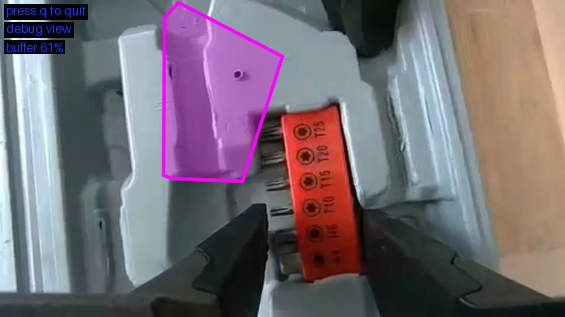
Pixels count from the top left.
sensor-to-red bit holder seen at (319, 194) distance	10.2 cm.
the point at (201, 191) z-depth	10.8 cm.
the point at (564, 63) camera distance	12.1 cm.
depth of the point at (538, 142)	11.9 cm.
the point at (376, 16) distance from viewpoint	10.6 cm.
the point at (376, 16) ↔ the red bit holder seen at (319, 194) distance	5.5 cm.
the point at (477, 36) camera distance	12.4 cm.
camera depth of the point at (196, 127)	10.7 cm.
